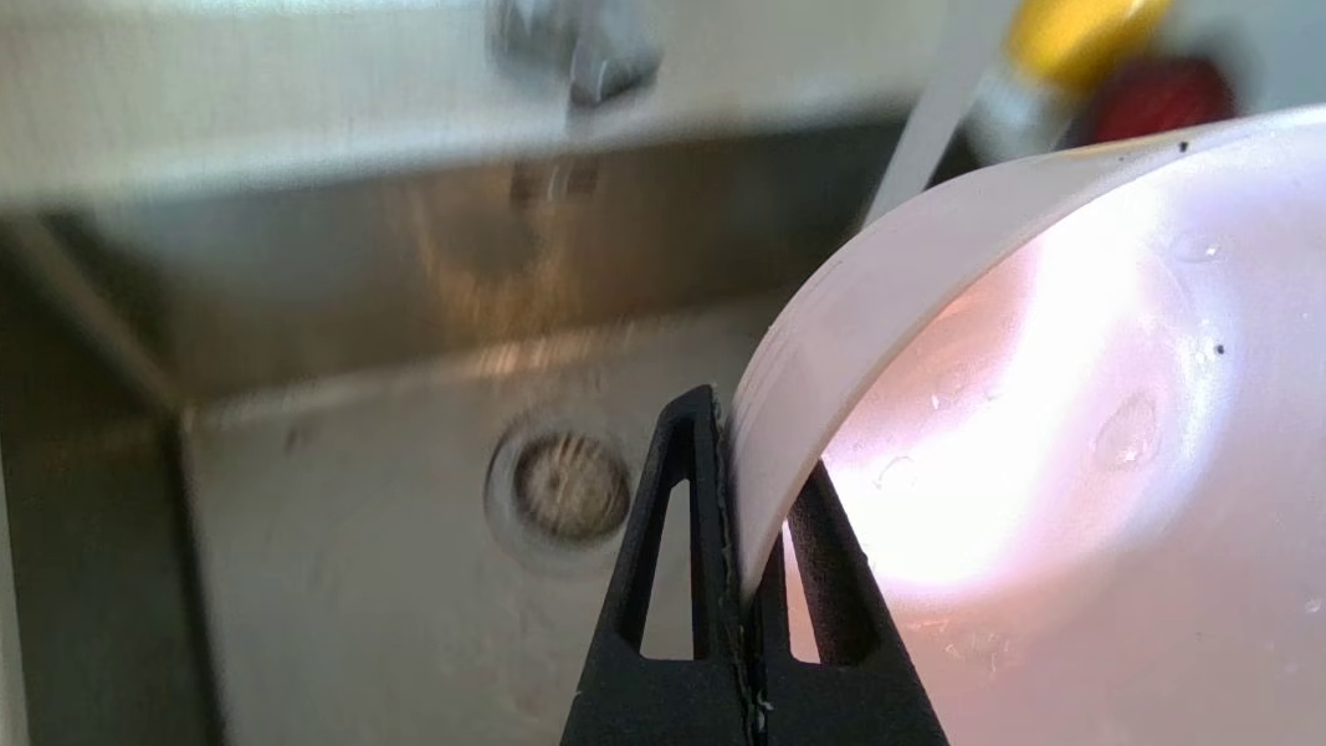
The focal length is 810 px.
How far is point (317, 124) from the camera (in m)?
0.39
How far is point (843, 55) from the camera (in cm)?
47.8
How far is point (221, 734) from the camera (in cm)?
47.5
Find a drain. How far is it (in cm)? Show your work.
Pixel: (569, 478)
Opposite edges: (571, 433), (571, 543)
Apparent span = 543 - 433 = 110 px
Physical span: about 8.2 cm
Depth = focal length * physical span / apparent span = 810 * 8.2 / 110 = 60.4 cm
